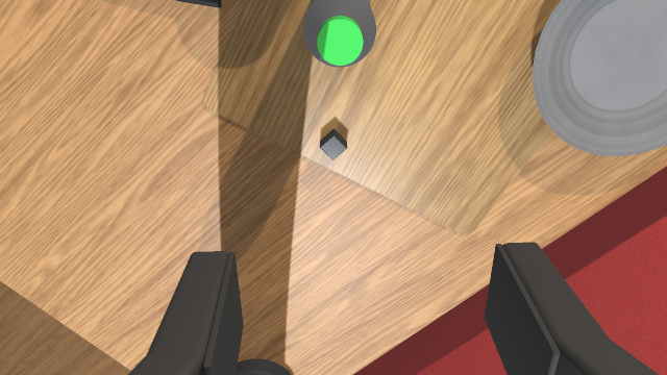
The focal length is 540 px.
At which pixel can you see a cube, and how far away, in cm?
[334,144], 50.5 cm

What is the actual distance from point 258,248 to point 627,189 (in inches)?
15.12

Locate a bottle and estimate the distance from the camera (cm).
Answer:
[340,31], 35.0 cm

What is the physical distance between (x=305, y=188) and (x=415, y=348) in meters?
0.477

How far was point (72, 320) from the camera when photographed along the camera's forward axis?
0.627 metres

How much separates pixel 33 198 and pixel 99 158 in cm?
8.8

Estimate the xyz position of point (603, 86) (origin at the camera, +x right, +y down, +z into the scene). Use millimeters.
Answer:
(246, -92, 494)

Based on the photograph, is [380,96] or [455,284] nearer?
[380,96]

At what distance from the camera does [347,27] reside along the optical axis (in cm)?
34.9

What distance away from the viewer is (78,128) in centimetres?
52.1

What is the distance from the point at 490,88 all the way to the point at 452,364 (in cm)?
48.3

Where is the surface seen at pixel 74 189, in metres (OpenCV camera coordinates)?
(-0.263, 0.002, 0.550)

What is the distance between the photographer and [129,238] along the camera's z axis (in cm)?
57.6

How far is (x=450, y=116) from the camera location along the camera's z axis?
1.677 ft

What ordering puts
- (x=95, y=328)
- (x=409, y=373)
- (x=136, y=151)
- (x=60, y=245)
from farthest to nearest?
(x=409, y=373), (x=95, y=328), (x=60, y=245), (x=136, y=151)

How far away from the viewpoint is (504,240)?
0.575 meters

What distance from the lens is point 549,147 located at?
0.527 m

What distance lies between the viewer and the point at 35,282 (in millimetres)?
603

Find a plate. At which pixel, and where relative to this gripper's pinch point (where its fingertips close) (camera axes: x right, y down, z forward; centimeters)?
[604, 75], offset (23.8, -12.3, 36.8)

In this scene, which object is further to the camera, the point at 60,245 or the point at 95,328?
the point at 95,328
